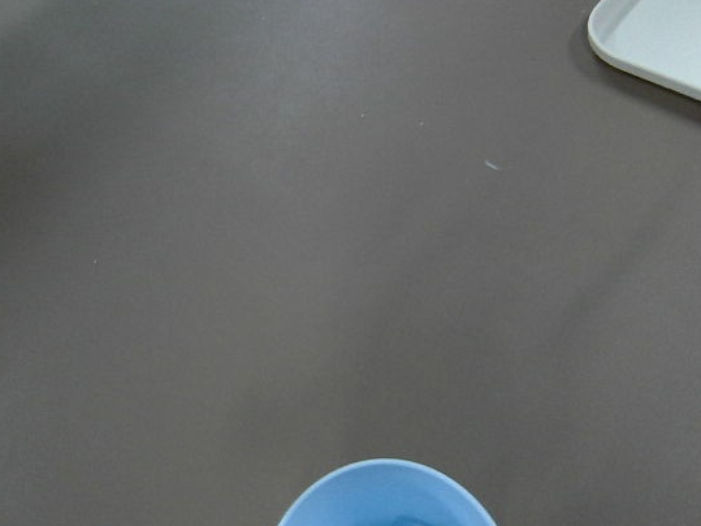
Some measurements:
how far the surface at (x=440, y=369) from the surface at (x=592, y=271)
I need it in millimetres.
90

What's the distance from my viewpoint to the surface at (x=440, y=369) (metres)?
0.29

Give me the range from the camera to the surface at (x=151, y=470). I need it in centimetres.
28

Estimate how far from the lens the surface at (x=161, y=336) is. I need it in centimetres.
32

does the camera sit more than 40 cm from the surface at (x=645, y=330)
no

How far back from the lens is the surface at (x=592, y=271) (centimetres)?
30

